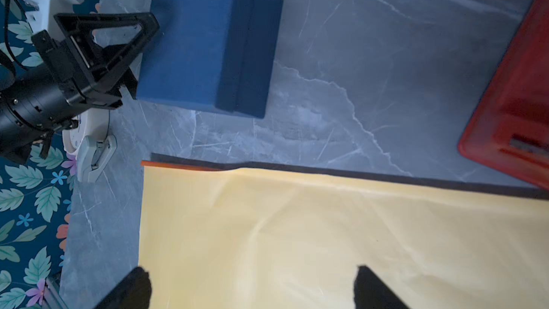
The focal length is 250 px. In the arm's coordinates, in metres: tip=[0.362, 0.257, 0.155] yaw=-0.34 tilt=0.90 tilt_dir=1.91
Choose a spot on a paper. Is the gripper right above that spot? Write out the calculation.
Paper: pixel (255, 241)
Where the gripper would land: (352, 232)
Gap right in the image ≈ -0.095 m
Gap up in the image ≈ -0.018 m
Image right, in the arm's axes = (cos(yaw), sin(yaw)) = (cos(-0.34), sin(-0.34)) = (0.943, -0.333)
Image up, in the arm's axes = (-sin(yaw), cos(yaw)) = (0.333, 0.943)
Move = gap right · image right + gap up · image up = -0.095 · (0.943, -0.333) + (-0.018) · (0.333, 0.943) = (-0.096, 0.015) m
Target = tip + move = (0.362, 0.257) + (-0.096, 0.015) = (0.266, 0.272) m
Distance to move = √((-0.096)² + 0.015²) = 0.097 m
Lined up (within 0.02 m)? 0.097 ≥ 0.02, so no
